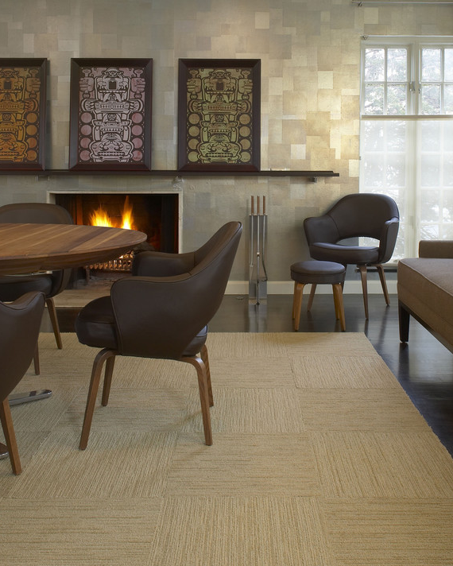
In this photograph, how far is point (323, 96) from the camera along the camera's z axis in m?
5.42

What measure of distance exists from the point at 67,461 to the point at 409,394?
5.51ft

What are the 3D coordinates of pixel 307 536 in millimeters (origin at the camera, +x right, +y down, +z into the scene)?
(237, 746, 1878)

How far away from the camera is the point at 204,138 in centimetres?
544

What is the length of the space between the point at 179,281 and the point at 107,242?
502 mm

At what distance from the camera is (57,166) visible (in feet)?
18.0

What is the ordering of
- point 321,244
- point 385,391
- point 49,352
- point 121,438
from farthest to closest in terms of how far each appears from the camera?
1. point 321,244
2. point 49,352
3. point 385,391
4. point 121,438

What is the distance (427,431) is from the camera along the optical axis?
2650 mm

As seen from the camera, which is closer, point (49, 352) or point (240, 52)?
point (49, 352)

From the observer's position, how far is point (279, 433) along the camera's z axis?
2.62m

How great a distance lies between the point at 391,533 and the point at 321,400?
1.11 metres

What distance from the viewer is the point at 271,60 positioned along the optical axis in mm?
5381

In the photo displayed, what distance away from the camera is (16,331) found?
6.02 feet

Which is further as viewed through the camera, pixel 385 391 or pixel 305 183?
pixel 305 183

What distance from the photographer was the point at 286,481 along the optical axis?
87.3 inches

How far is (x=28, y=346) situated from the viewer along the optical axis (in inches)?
76.7

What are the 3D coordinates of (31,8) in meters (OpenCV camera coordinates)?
(-1.69, -2.38, 5.34)

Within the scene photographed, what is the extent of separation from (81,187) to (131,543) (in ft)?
13.5

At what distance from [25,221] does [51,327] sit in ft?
3.01

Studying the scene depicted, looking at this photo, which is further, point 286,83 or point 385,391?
point 286,83

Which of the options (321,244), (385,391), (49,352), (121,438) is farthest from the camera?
(321,244)

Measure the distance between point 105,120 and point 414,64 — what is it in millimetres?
2783

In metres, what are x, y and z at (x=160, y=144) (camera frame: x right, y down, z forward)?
(-0.58, -1.22, 5.47)
